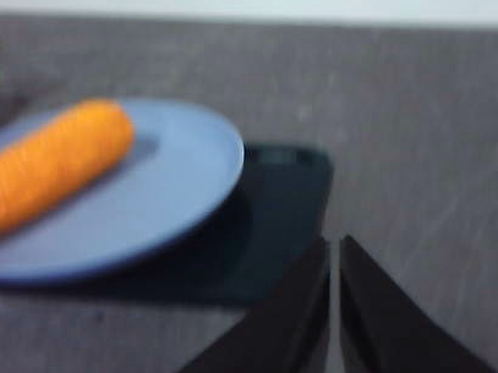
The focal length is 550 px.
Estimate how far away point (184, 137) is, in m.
0.426
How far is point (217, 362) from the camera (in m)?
0.073
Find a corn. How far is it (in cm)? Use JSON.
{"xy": [38, 169], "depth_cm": 33.8}
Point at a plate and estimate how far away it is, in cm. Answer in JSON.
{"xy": [174, 184], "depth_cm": 38.6}
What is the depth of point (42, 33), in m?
0.698
